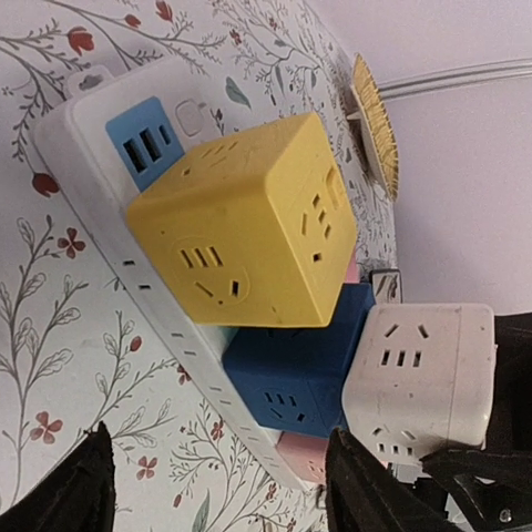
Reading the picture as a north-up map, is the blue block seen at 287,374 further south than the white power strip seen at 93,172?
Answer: yes
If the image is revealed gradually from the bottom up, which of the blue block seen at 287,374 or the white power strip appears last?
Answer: the white power strip
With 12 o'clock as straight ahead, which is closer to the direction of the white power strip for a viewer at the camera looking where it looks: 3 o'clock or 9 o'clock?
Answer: 9 o'clock
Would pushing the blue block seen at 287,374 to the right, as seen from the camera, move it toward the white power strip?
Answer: no
